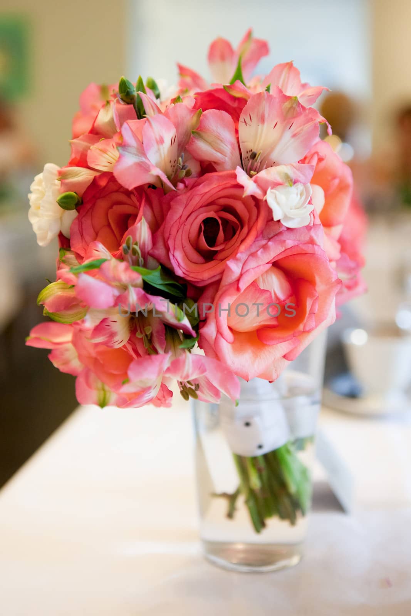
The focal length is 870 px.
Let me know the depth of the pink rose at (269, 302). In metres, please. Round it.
approximately 0.53 metres

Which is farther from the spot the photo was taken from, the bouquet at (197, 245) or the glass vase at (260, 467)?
the glass vase

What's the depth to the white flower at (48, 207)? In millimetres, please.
approximately 569 millimetres

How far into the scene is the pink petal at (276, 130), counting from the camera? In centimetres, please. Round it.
approximately 54 centimetres

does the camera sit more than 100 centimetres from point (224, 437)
no

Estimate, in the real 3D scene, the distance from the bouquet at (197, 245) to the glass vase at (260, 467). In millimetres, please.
approximately 194 millimetres

